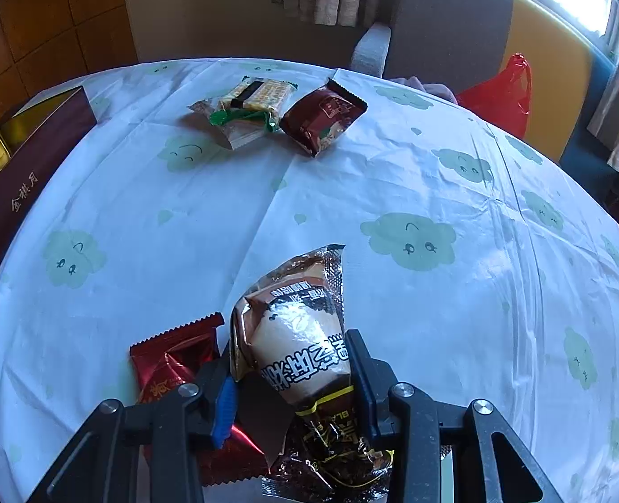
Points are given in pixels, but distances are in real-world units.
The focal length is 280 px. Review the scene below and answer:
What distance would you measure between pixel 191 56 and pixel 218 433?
172.2 centimetres

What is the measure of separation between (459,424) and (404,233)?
0.410 ft

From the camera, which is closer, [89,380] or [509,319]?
[89,380]

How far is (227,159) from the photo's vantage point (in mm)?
195

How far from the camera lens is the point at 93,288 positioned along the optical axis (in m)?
0.128

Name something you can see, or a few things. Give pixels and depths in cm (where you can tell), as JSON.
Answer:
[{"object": "chair", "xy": [444, 21]}, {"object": "dark red packet", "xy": [323, 121], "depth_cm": 19.4}, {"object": "dark crinkled wrapper", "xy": [332, 463], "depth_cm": 7.4}, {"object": "beige packet", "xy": [234, 128], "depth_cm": 19.6}, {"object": "yellow biscuit pack", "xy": [256, 97], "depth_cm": 19.8}]

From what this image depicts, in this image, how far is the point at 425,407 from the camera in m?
0.066

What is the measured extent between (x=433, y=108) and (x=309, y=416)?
0.335 meters

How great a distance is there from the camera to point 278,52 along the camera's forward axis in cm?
106.5

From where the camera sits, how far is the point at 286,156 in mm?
199

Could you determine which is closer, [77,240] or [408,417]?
[408,417]

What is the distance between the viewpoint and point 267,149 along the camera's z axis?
0.665ft

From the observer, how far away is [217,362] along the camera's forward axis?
0.300 feet

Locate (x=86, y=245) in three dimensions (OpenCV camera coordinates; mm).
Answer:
(-152, -6, 143)

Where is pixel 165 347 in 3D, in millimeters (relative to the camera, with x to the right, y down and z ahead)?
(-66, 44, 108)

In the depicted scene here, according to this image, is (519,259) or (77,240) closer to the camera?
(77,240)

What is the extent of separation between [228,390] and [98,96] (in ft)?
1.435

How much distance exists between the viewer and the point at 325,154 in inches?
8.02
